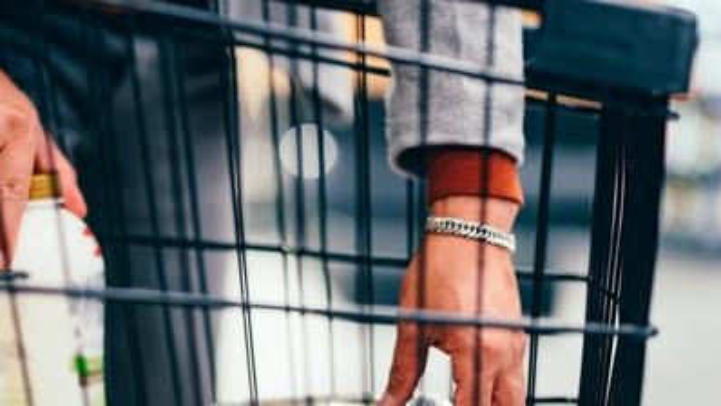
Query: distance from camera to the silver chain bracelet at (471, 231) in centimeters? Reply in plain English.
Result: Looks like 79.5 cm.
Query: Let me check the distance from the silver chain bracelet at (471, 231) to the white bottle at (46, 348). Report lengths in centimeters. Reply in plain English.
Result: Close to 28.3 cm.
